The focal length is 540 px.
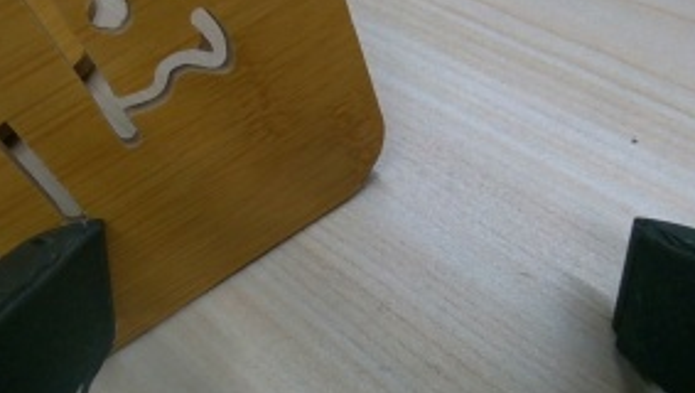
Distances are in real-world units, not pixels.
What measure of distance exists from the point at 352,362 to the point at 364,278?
0.02 m

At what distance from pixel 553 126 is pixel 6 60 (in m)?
0.11

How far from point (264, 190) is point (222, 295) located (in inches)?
0.93

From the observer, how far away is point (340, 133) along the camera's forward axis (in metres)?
0.10

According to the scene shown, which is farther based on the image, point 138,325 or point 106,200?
point 138,325

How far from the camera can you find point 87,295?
7.6cm

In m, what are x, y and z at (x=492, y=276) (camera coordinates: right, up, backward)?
(0.028, -0.016, -0.106)

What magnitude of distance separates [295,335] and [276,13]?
0.194 feet

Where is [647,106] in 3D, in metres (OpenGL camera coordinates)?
(0.066, 0.020, -0.123)

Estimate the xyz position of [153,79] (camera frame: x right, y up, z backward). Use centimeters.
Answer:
(-2.9, 1.7, -7.8)

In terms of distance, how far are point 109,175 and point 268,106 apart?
0.03 meters

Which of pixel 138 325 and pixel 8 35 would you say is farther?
pixel 138 325

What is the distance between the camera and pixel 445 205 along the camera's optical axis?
114 millimetres

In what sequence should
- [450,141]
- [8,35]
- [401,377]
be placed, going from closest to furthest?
1. [8,35]
2. [401,377]
3. [450,141]

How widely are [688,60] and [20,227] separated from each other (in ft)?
0.47

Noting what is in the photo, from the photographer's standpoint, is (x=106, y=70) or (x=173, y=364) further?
(x=173, y=364)

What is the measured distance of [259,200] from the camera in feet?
0.35

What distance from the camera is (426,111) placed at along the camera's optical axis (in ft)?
0.41

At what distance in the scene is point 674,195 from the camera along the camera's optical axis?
0.11 m

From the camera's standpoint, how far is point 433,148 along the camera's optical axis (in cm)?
12.1

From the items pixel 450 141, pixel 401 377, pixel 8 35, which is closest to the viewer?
pixel 8 35

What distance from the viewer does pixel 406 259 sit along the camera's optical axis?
0.11m

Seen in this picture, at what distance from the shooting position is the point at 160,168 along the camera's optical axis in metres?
0.08
